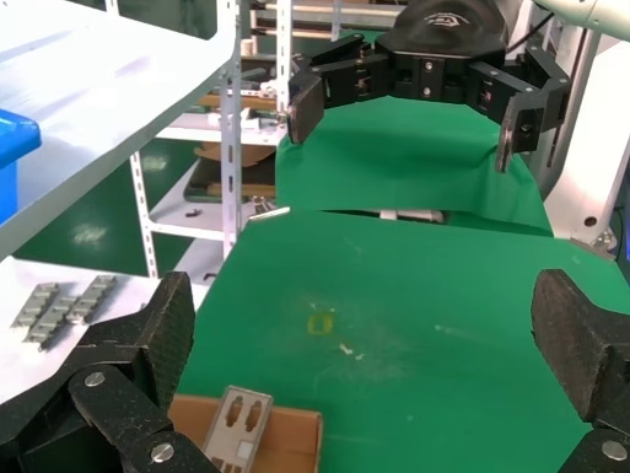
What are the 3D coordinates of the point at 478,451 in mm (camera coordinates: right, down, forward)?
(165, 218, 530)

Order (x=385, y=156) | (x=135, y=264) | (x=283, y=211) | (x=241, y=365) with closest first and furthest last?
(x=241, y=365)
(x=283, y=211)
(x=385, y=156)
(x=135, y=264)

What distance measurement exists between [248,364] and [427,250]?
1.182ft

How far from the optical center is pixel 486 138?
131.2cm

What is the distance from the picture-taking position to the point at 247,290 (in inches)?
28.88

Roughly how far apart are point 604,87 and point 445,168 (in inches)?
28.23

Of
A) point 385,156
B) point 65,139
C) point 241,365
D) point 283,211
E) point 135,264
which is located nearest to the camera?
point 65,139

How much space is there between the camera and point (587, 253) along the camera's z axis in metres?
0.84

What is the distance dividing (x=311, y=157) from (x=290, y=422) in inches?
38.09

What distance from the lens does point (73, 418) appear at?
101 mm

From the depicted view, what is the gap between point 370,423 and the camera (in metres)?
0.55

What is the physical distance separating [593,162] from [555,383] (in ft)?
4.67

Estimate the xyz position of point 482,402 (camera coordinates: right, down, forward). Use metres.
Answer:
(0.185, 0.184, 0.583)

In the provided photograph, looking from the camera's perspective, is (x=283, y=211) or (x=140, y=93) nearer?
(x=140, y=93)

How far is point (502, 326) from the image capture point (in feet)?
2.27

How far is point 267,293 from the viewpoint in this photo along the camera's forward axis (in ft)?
2.40

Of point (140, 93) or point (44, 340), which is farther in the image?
point (44, 340)

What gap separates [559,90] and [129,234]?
82.25 inches

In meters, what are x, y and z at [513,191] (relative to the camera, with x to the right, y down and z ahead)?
(0.494, -0.112, 1.320)

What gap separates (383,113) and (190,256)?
93.7 cm

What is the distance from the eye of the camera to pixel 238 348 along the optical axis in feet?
2.10

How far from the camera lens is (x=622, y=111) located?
168.2cm

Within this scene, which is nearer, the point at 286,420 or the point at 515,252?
the point at 286,420
